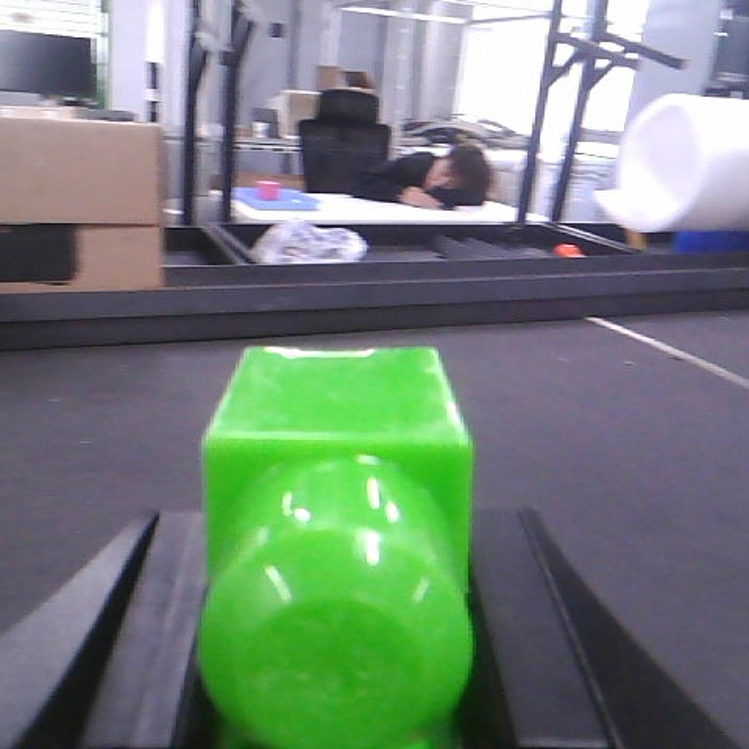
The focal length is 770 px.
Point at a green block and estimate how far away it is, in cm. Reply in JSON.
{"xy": [336, 640], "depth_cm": 8.1}
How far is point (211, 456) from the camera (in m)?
0.097
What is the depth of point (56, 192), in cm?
94.5
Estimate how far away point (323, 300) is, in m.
1.098
